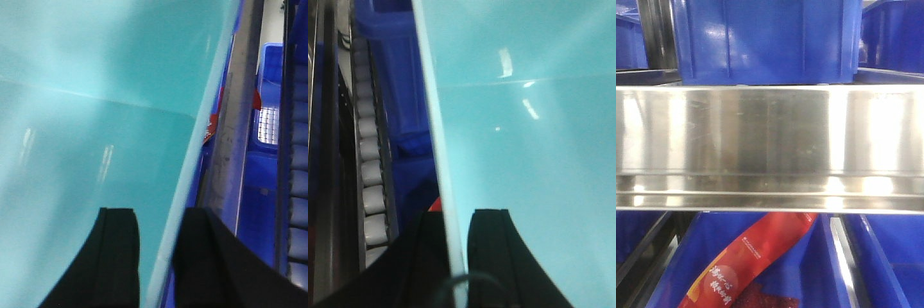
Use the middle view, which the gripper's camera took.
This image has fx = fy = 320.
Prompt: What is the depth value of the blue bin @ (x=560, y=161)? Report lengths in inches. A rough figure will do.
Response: 9 inches

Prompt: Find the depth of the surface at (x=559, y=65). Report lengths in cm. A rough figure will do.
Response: 24 centimetres

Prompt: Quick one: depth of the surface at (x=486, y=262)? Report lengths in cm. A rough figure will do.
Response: 8 centimetres

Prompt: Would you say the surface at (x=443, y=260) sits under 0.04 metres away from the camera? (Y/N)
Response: N

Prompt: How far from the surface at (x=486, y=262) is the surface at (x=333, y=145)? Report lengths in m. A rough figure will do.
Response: 0.35 metres

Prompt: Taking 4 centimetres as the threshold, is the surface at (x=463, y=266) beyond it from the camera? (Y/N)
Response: Y

